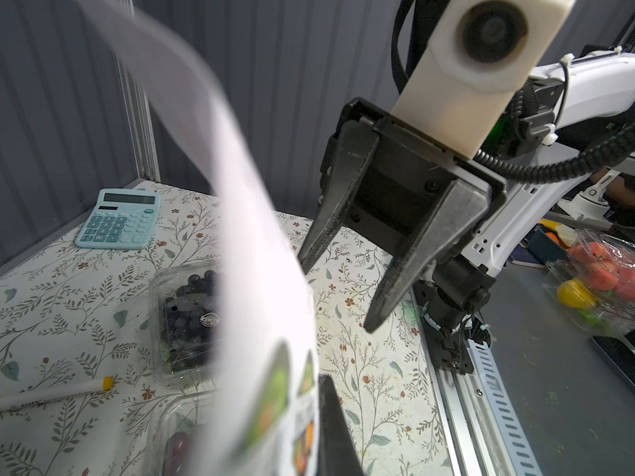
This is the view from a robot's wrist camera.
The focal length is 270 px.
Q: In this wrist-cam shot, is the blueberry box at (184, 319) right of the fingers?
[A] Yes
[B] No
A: B
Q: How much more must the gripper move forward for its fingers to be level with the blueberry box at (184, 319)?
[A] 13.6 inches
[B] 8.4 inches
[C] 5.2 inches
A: B
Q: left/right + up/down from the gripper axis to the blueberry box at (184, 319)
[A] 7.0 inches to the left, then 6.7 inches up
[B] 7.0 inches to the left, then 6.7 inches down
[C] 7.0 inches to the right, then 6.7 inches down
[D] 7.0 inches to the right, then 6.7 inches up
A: B
